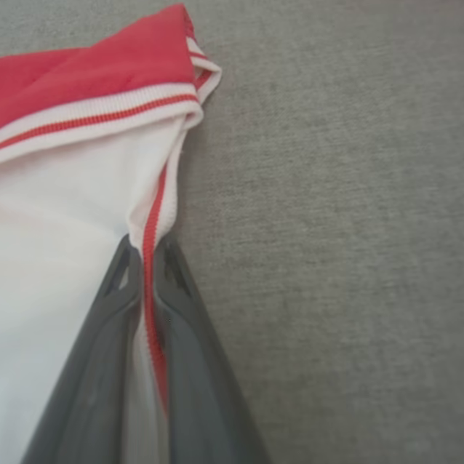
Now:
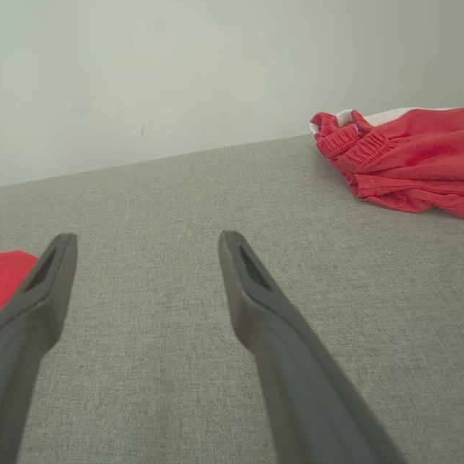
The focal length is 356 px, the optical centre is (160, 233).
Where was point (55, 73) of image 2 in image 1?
out of view
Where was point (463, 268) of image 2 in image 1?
out of view
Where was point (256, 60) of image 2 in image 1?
out of view
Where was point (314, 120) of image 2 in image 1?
out of view
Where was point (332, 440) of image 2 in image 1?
on the gripper
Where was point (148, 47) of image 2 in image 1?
out of view
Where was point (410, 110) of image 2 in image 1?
out of view
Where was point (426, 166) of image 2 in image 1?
out of view
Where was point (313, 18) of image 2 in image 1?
out of view
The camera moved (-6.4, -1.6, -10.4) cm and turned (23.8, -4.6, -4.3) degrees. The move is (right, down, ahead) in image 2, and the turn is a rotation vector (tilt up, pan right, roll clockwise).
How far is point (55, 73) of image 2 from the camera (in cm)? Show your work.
Same point in image 1: out of view, so can't triangulate
Estimated depth ~ 58.9 cm
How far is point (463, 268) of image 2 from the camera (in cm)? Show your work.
Same point in image 1: out of view, so can't triangulate
Estimated depth ~ 21.1 cm
